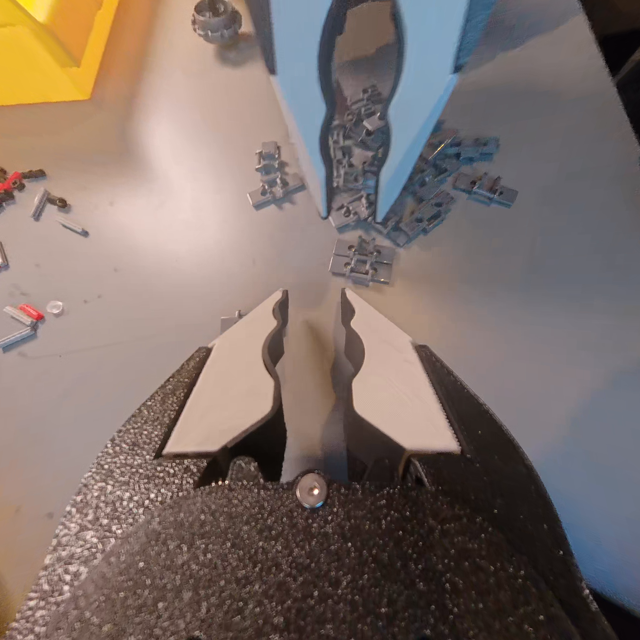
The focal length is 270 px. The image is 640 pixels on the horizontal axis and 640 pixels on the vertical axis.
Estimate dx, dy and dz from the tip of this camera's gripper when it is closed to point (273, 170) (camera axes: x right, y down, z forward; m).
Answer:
(-0.033, -0.093, 0.041)

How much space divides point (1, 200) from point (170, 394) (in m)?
0.259

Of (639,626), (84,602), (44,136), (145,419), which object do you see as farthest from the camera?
(44,136)

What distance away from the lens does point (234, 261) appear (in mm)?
178

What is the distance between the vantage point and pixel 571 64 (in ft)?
0.632

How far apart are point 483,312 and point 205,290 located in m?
0.171

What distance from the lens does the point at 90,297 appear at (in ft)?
0.588

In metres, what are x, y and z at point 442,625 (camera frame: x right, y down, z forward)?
(0.017, 0.043, 0.038)

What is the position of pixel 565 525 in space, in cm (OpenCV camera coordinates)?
(11.7, 9.8, 12.7)

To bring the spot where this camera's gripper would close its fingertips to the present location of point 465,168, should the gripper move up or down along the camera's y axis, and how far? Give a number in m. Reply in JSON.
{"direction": "up", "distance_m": 0.088}

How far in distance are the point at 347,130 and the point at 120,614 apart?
0.236m

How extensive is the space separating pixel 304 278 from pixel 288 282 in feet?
0.034

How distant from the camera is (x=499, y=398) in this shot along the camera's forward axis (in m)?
0.144

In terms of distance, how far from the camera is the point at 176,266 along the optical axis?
180 mm

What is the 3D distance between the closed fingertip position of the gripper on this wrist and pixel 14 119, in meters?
0.310

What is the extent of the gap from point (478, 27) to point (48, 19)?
0.263 metres

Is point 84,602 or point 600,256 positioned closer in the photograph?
point 84,602

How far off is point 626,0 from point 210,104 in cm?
44.4

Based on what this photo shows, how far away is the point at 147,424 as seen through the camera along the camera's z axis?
0.068 m

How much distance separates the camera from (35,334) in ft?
0.575

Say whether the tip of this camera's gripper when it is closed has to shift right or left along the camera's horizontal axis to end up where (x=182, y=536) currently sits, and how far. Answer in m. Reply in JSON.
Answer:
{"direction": "left", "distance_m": 0.023}

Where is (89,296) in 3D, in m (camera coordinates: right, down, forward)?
(-0.154, -0.015, 0.179)

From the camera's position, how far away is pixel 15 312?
0.578ft

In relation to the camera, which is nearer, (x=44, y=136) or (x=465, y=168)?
(x=465, y=168)

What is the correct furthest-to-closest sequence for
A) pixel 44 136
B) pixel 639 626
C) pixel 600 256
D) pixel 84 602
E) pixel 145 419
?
pixel 44 136
pixel 600 256
pixel 639 626
pixel 145 419
pixel 84 602

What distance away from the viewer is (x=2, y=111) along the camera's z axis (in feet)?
0.756

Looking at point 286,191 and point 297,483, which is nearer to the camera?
point 297,483
